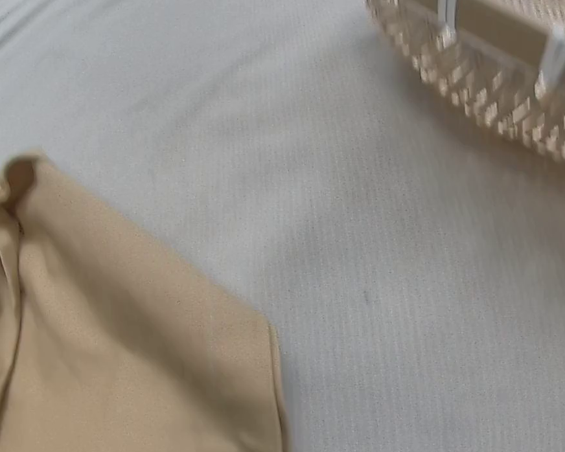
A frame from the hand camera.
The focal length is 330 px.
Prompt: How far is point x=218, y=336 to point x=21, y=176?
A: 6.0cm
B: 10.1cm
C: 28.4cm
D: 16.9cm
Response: D: 16.9cm

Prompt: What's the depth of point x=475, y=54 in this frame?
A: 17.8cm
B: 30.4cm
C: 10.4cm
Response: C: 10.4cm

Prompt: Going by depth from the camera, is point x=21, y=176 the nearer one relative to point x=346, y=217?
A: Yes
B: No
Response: B: No

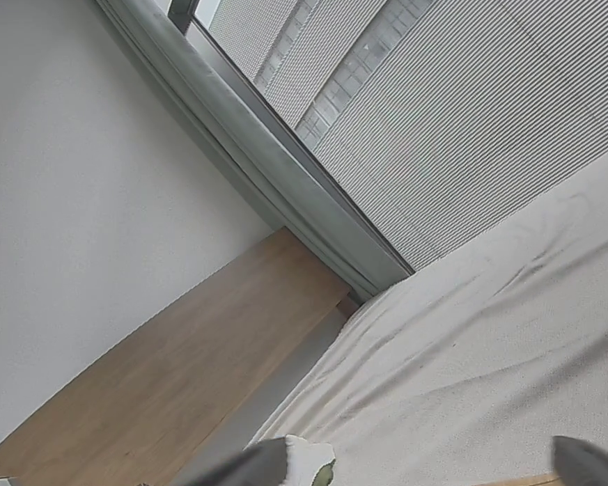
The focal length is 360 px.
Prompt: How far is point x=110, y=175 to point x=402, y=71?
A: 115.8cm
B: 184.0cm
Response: A: 115.8cm

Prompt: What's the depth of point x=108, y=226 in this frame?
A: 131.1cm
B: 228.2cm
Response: A: 131.1cm

